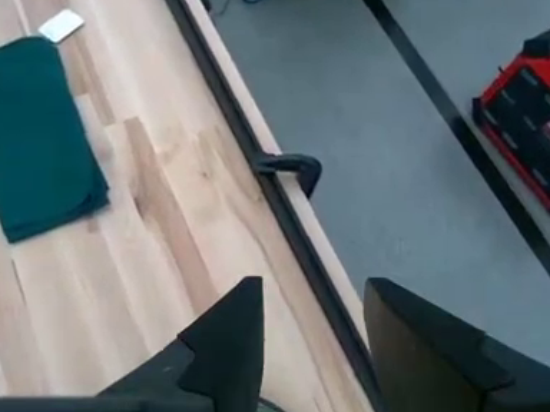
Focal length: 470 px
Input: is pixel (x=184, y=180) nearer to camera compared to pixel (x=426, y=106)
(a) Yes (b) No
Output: a
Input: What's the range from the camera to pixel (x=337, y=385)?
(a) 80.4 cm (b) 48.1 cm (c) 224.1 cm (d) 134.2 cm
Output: b
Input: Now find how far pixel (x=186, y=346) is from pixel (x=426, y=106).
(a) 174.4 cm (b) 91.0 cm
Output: a
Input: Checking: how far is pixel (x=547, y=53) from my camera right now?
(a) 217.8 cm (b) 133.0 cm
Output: b
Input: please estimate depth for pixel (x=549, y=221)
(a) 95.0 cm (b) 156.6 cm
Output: b
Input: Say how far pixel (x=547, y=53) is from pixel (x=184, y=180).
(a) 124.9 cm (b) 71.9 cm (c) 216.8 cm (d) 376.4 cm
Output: a
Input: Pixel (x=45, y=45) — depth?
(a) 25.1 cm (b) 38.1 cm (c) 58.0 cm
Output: c
